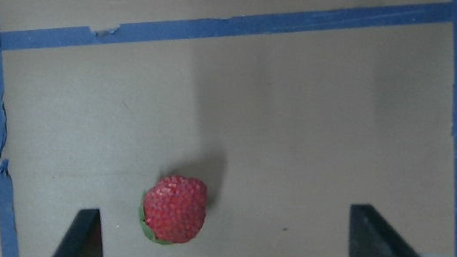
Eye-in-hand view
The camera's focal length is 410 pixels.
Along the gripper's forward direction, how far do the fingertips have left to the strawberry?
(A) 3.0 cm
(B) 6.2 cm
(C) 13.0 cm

A

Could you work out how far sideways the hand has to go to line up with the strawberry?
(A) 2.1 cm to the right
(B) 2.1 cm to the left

B

